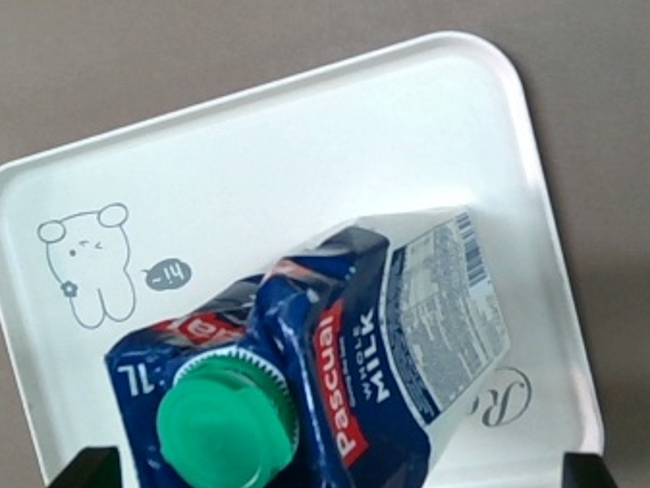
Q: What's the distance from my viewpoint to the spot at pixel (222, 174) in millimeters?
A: 387
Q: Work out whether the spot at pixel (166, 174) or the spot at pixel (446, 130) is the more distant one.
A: spot at pixel (166, 174)
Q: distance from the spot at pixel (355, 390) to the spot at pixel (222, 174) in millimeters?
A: 202
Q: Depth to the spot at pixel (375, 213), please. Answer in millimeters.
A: 359
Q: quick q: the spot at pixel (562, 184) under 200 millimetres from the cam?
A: No.
